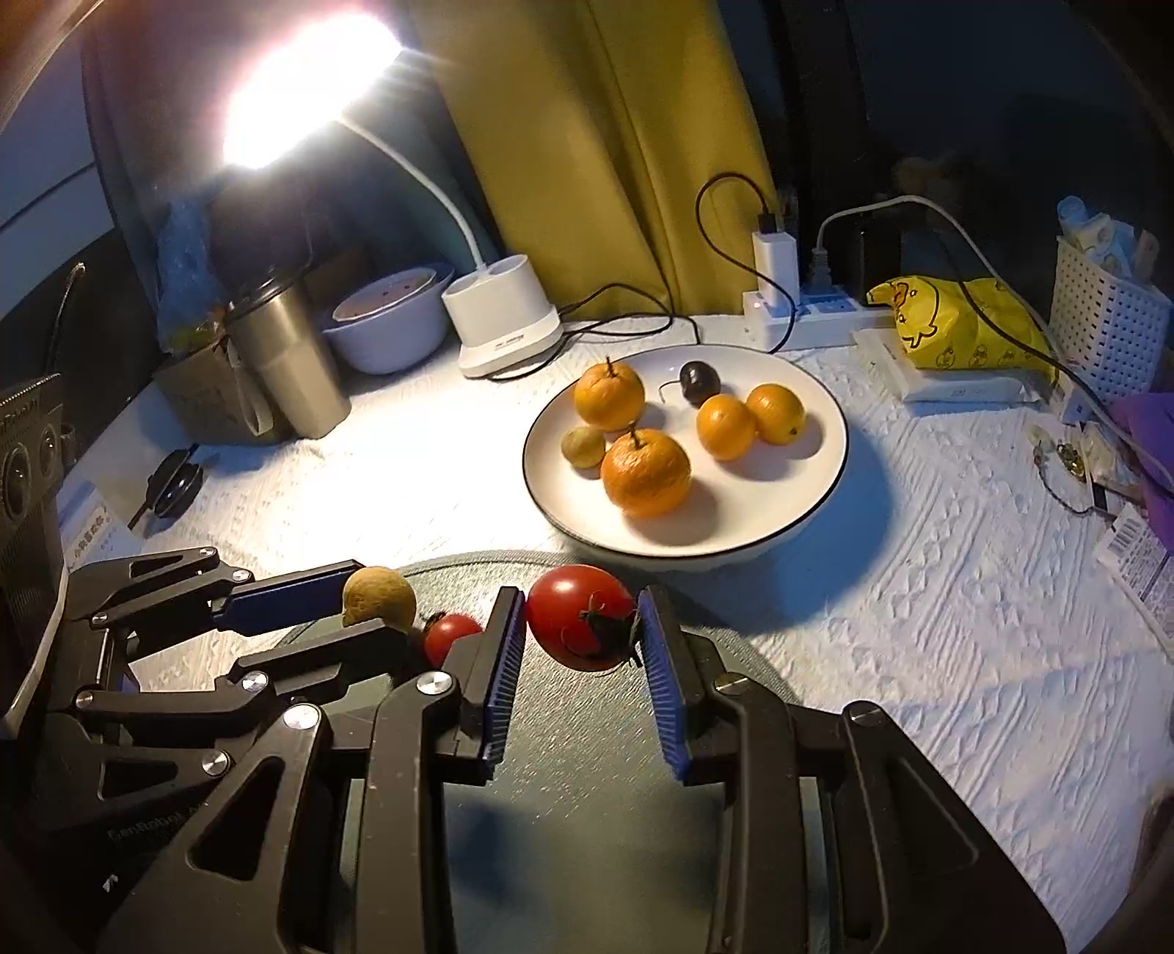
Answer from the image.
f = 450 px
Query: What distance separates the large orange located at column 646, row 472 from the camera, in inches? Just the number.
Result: 8.1
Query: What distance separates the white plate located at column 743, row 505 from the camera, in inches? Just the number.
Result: 8.5
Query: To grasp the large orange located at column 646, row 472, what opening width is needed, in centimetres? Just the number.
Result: 4.2
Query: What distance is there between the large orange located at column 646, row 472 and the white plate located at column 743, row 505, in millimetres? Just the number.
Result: 55
